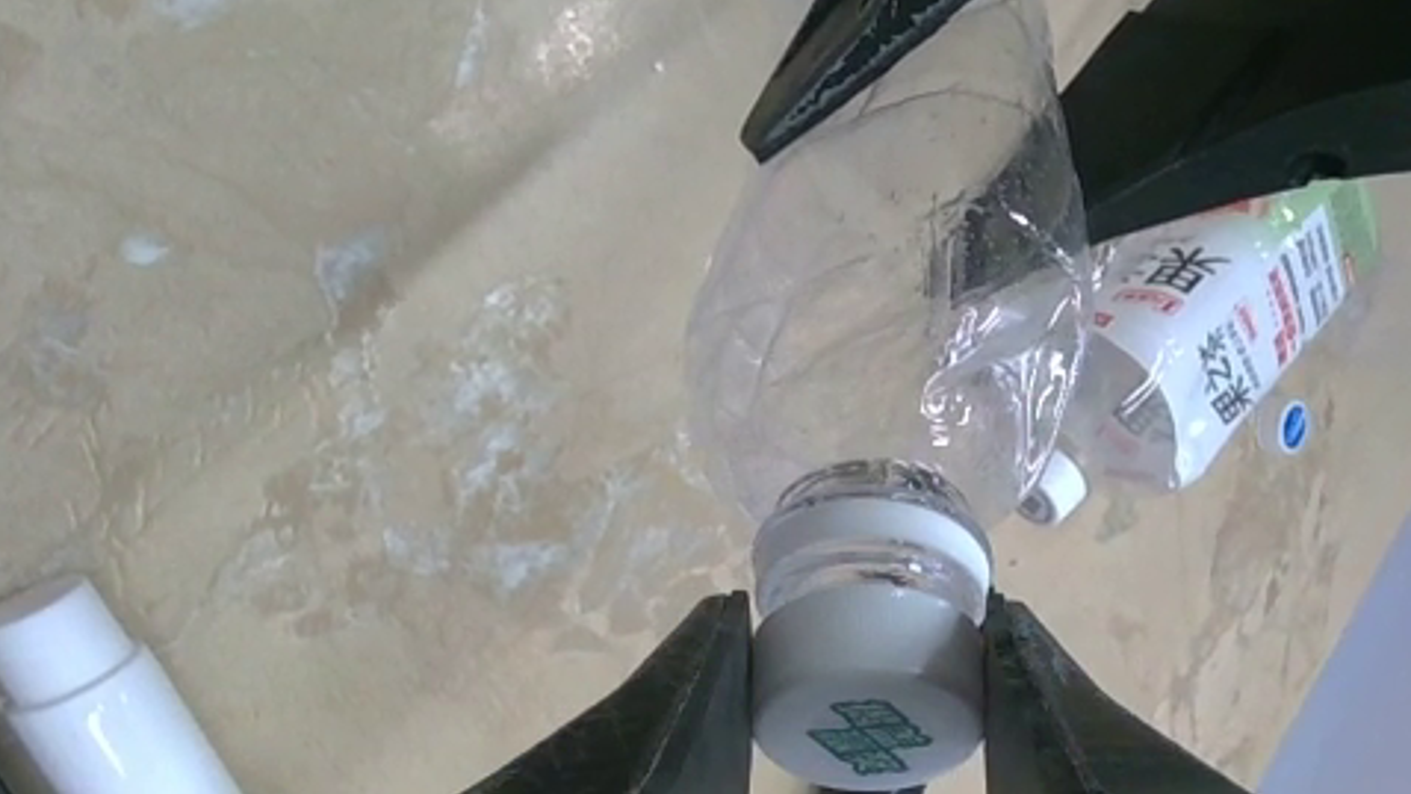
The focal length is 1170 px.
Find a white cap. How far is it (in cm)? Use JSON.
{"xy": [51, 639], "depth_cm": 25.6}
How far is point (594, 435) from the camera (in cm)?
36.7
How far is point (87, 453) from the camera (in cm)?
27.7
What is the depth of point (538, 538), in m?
0.360
